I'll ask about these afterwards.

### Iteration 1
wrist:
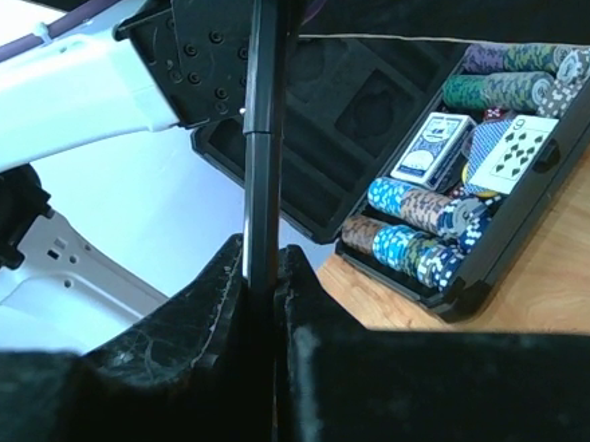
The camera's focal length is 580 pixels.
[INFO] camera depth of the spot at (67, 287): 406 mm

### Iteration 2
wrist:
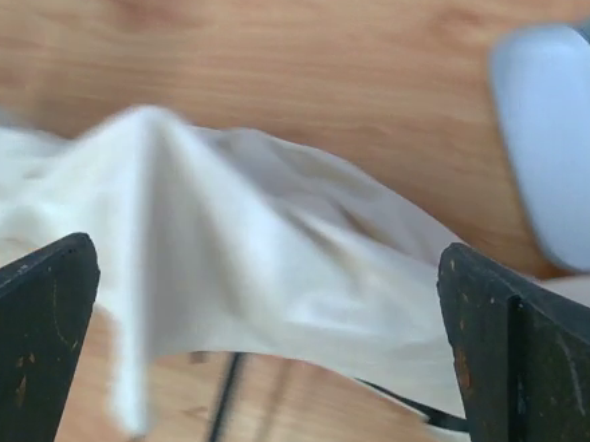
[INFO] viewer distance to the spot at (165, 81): 532 mm
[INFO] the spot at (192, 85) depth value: 522 mm
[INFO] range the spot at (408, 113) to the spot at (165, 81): 229 mm
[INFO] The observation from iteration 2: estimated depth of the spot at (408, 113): 459 mm

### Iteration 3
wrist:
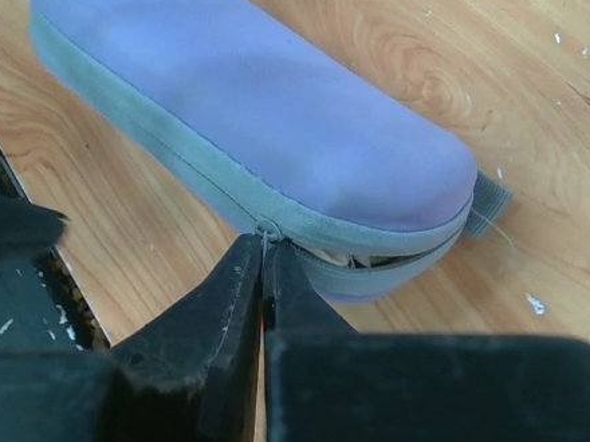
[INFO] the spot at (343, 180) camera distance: 140 mm
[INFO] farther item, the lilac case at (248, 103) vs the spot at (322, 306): The lilac case at (248, 103)
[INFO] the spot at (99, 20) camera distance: 175 mm
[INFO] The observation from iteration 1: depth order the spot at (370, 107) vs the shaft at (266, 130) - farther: The spot at (370, 107)
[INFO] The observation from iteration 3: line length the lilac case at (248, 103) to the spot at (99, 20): 61 mm
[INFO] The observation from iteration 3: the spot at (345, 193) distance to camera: 138 mm
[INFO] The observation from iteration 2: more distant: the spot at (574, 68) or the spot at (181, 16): The spot at (181, 16)
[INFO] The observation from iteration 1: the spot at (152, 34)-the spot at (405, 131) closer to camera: The spot at (152, 34)
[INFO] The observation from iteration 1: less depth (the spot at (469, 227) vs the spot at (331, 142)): The spot at (469, 227)
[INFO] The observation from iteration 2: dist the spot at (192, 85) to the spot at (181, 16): 74 mm
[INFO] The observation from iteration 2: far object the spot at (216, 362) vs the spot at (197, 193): The spot at (216, 362)
